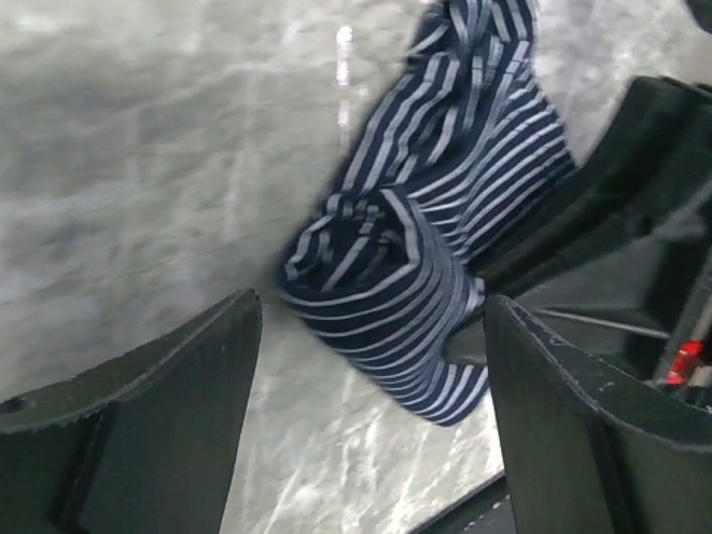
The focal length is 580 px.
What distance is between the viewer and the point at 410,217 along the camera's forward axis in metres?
0.178

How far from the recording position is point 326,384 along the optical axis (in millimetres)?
211

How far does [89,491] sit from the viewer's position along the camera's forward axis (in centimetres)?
7.2

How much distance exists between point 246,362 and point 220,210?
49mm

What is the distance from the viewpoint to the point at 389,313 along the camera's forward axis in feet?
0.575

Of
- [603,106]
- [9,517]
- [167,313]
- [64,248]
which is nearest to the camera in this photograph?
[9,517]

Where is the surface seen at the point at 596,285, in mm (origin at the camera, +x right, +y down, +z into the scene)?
(82, 6, 192)

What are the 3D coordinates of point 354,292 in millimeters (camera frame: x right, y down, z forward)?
(0, 7, 171)

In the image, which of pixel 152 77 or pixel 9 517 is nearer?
pixel 9 517

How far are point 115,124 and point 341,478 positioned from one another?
0.154m

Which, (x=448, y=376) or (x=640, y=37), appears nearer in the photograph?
(x=448, y=376)

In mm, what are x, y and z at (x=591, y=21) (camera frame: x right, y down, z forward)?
(112, -117, 261)

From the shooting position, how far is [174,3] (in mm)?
145

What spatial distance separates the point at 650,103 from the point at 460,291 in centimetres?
9.4

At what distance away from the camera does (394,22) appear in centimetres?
18.8

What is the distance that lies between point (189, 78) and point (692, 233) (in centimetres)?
15.9

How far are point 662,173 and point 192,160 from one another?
0.145 meters

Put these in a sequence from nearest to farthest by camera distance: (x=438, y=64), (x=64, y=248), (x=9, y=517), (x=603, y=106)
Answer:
(x=9, y=517), (x=64, y=248), (x=438, y=64), (x=603, y=106)

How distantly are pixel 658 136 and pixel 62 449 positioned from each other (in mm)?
200

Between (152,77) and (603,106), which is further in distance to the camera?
(603,106)

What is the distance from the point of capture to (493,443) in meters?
0.295

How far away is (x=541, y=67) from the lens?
24.5 centimetres

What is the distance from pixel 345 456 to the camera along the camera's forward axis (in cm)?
22.7
